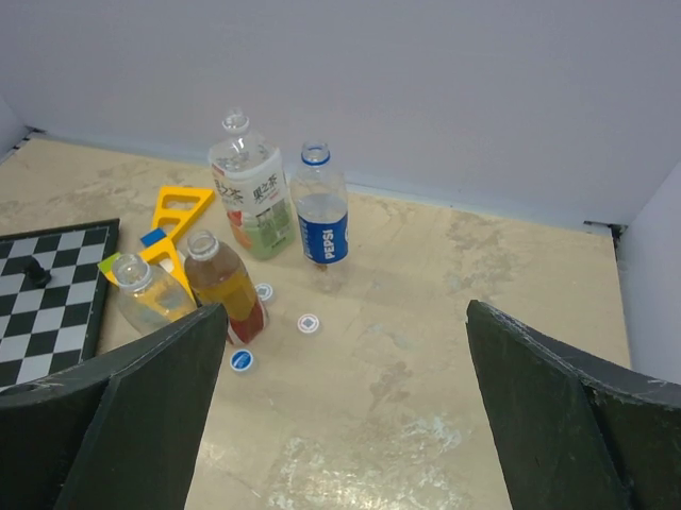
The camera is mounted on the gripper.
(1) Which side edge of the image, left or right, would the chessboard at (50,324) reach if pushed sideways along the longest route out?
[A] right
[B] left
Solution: [A] right
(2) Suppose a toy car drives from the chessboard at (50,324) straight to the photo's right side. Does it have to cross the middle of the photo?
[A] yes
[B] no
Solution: [A] yes
